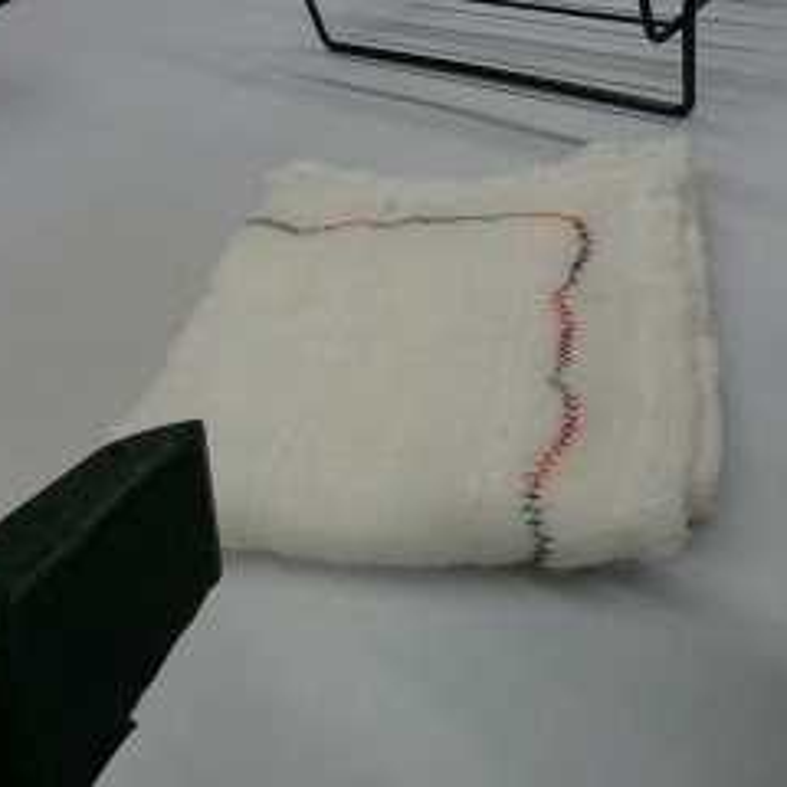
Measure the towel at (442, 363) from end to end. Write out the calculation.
True size ≈ 14.9 cm
Opposite edges: (155, 382), (712, 346)
Size in the image = sqrt((712 - 155)^2 + (382 - 346)^2) = 558 px
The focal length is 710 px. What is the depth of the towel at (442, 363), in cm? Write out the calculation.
Depth = focal length * true size / size in the image = 710 * 14.9 / 558 = 19.0 cm
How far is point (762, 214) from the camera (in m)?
0.206
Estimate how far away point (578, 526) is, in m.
0.142
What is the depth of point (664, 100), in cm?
25.6
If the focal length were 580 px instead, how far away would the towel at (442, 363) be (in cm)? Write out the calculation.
Depth = focal length * true size / size in the image = 580 * 14.9 / 558 = 15.5 cm
